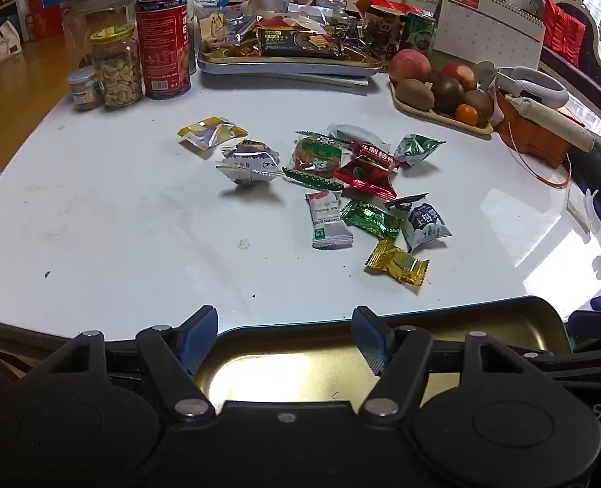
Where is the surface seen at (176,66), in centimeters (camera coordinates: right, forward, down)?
(-17.6, 38.5, -25.4)

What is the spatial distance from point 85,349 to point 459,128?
556mm

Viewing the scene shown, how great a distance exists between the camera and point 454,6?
44.4 cm

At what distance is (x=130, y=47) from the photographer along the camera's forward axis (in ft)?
1.130

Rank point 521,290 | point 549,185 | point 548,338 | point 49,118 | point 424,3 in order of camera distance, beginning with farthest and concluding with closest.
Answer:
point 424,3 → point 549,185 → point 49,118 → point 521,290 → point 548,338

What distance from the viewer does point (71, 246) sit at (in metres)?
0.249

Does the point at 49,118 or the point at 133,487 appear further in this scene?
the point at 49,118

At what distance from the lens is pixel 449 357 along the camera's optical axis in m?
0.089

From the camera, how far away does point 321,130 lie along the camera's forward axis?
400 mm

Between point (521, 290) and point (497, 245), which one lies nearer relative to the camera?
point (521, 290)

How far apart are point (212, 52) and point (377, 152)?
304 millimetres

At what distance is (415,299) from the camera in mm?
263

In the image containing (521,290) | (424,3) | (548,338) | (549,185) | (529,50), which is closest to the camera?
(548,338)

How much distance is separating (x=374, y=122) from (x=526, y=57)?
439mm

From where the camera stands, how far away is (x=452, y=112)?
0.467m

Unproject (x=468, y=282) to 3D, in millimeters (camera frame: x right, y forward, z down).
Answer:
(163, 281, 38)

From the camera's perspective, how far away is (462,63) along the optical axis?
516 mm

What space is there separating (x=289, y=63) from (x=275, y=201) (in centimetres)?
25.7

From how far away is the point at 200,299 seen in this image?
0.787 feet

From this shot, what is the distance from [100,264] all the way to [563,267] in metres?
0.520

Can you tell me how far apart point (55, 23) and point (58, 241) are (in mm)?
2825

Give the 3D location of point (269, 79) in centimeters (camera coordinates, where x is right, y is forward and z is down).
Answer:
(-5.0, 48.0, -27.2)

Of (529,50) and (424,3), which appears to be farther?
(424,3)
